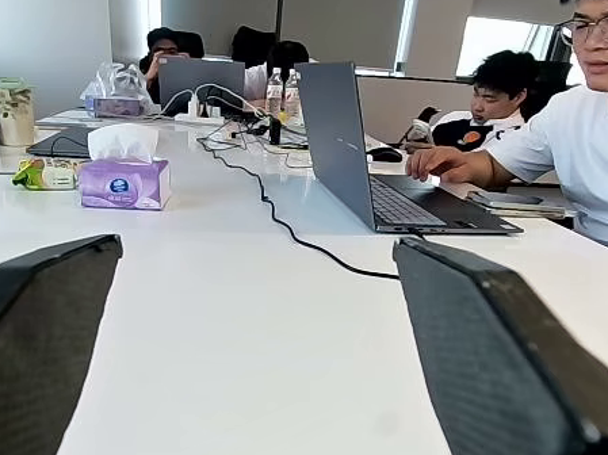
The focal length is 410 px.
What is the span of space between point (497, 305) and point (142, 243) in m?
0.509

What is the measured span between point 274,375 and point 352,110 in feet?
1.354

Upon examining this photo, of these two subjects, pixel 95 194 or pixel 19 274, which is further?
pixel 95 194

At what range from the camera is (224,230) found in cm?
58.2

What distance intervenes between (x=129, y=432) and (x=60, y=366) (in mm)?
228

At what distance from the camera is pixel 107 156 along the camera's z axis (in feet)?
2.012

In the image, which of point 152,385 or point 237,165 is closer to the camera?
point 152,385

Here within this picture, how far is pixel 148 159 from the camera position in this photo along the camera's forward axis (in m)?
0.618

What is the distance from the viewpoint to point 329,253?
53.6cm

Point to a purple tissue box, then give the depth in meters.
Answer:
(121,182), 0.594 meters

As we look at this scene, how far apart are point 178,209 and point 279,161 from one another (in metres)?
0.425

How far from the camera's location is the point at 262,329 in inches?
14.70

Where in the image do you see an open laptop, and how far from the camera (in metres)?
[341,153], 0.698 metres

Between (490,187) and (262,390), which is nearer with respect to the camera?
(262,390)

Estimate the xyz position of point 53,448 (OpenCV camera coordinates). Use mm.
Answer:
(-44, 39, 69)

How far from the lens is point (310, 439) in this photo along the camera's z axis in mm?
272

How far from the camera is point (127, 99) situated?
1.500 metres

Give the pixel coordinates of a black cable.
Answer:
[299,241]

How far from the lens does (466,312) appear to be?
2.80 inches

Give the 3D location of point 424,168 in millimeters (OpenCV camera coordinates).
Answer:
(269, -133, 948)
